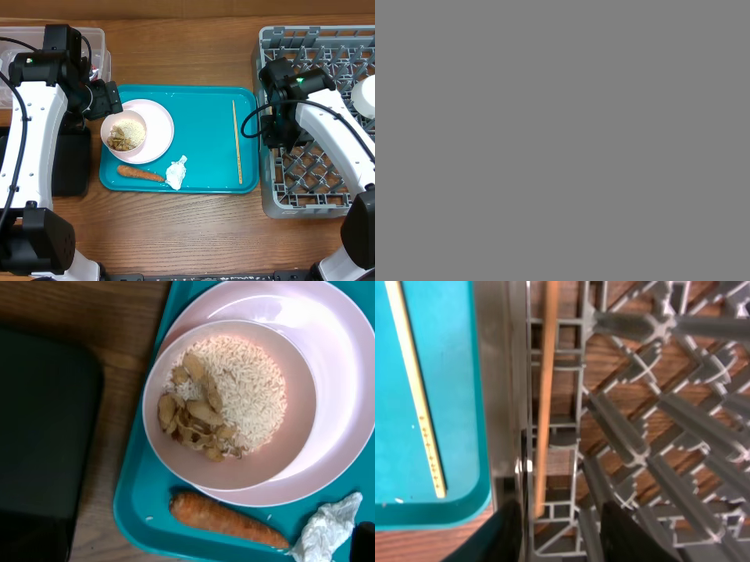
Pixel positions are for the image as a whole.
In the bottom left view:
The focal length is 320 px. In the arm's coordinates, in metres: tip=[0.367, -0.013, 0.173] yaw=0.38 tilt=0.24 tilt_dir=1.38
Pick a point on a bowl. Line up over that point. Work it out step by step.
Bowl: at (297, 450)
Going straight down, the gripper lands at: (182, 416)
Error right in the picture ≈ 0.082 m
Error up in the picture ≈ -0.023 m
Picture right, in the arm's axes = (cos(yaw), sin(yaw)) = (cos(0.38), sin(0.38)) = (0.929, 0.371)
Picture up, in the arm's axes = (-sin(yaw), cos(yaw)) = (-0.371, 0.929)
Move = error right × picture right + error up × picture up = 0.082 × (0.929, 0.371) + (-0.023) × (-0.371, 0.929) = (0.085, 0.009) m
Goal = tip + move = (0.367, -0.013) + (0.085, 0.009) = (0.452, -0.004) m
Distance to move = √(0.085² + 0.009²) = 0.085 m
Lined up before moving (within 0.02 m)? 0.085 ≥ 0.02, so no
